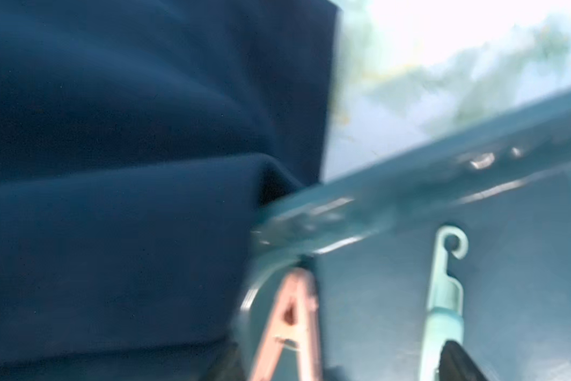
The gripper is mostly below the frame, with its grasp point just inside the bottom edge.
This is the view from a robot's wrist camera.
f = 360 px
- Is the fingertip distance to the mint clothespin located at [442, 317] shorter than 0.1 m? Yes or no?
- yes
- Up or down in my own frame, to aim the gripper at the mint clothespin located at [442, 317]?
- down
